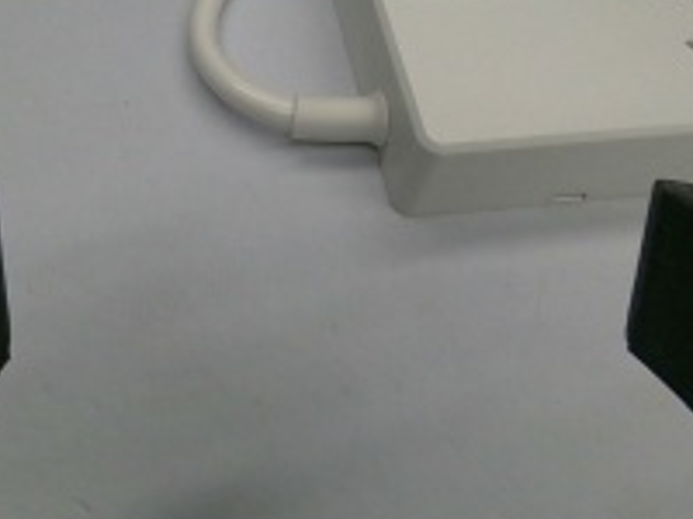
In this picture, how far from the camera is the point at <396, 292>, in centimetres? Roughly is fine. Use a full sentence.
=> From the viewpoint of this photo, the point at <396, 292> is 16 centimetres away.
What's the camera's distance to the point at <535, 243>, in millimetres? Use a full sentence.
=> Looking through the camera, the point at <535, 243> is about 172 millimetres away.
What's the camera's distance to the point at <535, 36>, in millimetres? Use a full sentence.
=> In this image, the depth of the point at <535, 36> is roughly 168 millimetres.
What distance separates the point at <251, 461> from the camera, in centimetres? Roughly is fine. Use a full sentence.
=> In camera coordinates, the point at <251, 461> has a depth of 14 centimetres.
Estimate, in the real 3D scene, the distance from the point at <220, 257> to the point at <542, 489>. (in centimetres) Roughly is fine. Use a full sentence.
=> The distance from the point at <220, 257> to the point at <542, 489> is 8 centimetres.
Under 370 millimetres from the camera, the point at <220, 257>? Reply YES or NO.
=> YES
